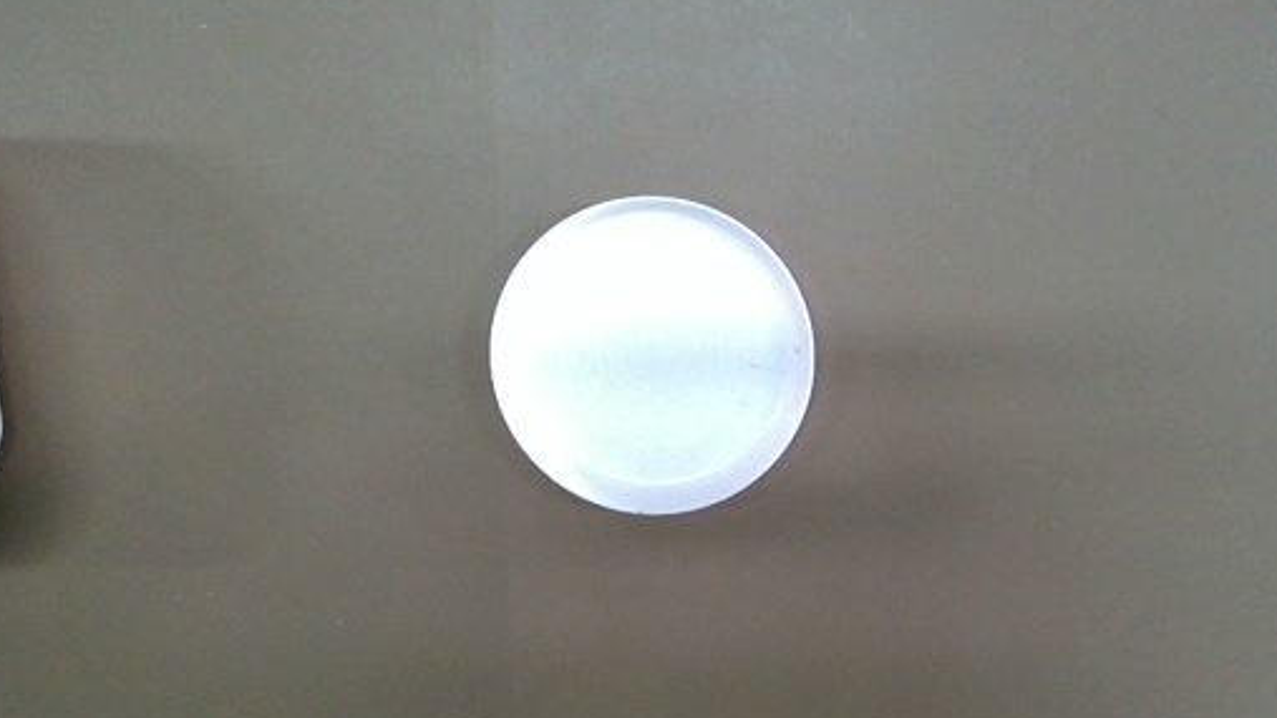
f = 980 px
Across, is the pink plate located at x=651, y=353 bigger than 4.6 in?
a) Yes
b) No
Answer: a
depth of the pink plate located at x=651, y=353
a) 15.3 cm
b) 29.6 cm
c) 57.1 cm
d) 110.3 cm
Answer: c
